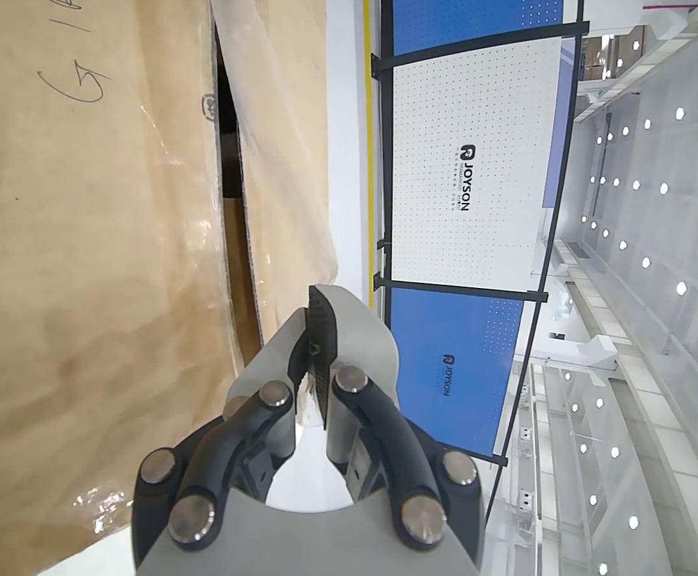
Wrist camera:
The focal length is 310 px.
How far does the point at <490, 92> lie from the point of view of this shot? Reply in plain English. -> In camera coordinates, the point at <490, 92> has a depth of 148.1 centimeters.
How much more remote from the camera is the point at <450, 368> than the point at <87, 338>? Reply in plain English. -> Measured from the camera, the point at <450, 368> sits behind the point at <87, 338> by 246.8 centimeters.
So is the point at <174, 83> further from the camera than 5 centimeters, would you say? Write 1 for yes and 0 for no. -> 1
For my depth test, please say which of the point at <109, 145> and the point at <255, 178> is the farther object. Reply in plain English. -> Measured from the camera, the farther of the point at <109, 145> and the point at <255, 178> is the point at <255, 178>.
